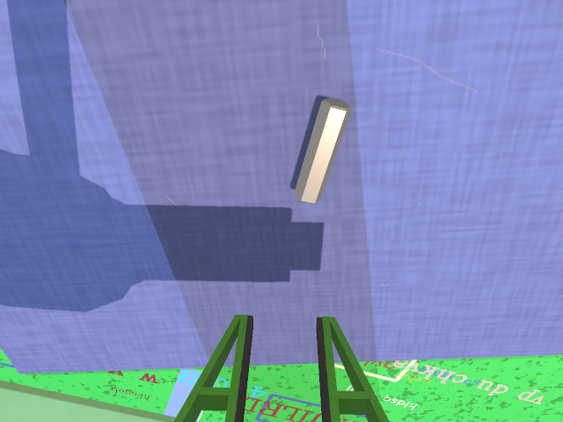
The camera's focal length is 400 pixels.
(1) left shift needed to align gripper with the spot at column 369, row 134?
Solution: No
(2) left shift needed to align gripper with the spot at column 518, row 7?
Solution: No
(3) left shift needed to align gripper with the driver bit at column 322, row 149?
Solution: No
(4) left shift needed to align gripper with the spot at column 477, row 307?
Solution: No
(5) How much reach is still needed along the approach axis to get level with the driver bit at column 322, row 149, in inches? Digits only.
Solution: 1.2
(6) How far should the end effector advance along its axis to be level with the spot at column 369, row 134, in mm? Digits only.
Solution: 38
